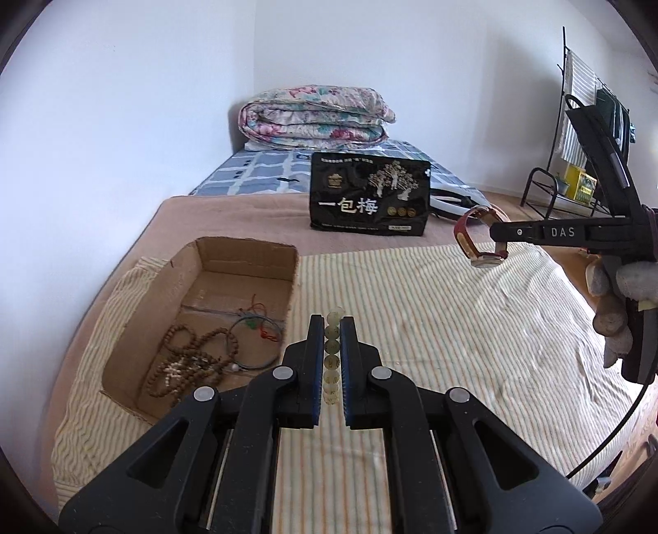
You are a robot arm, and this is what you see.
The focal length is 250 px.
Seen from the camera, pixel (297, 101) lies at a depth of 38.0 inches.
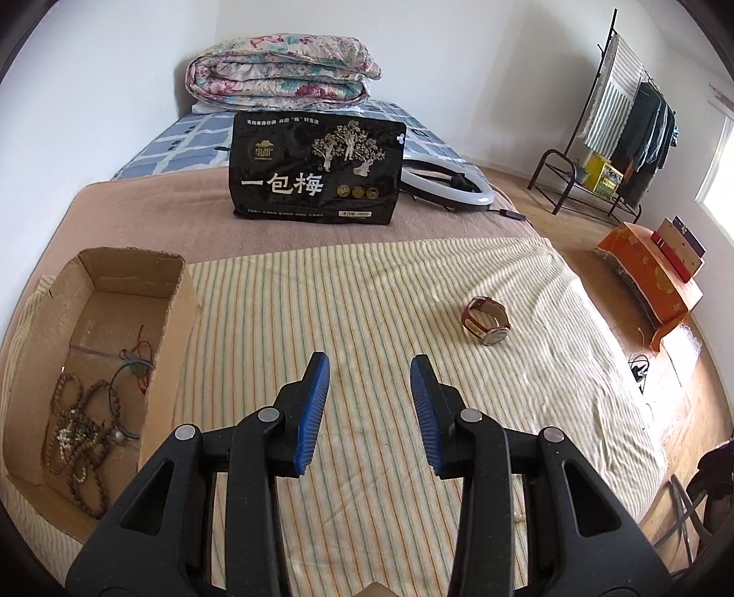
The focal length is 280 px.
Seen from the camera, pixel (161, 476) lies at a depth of 1.9 inches.
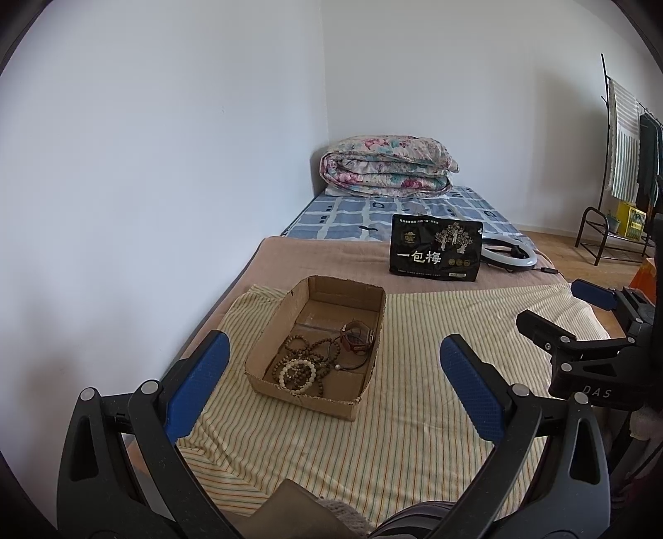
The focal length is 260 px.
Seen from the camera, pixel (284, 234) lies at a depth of 37.1 inches.
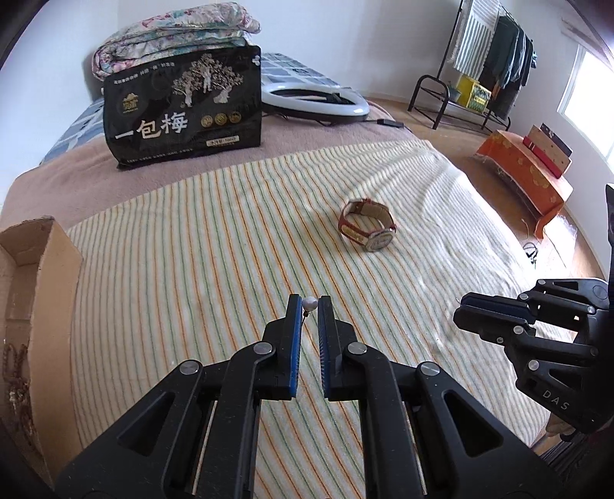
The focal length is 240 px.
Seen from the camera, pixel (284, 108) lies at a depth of 14.8 inches.
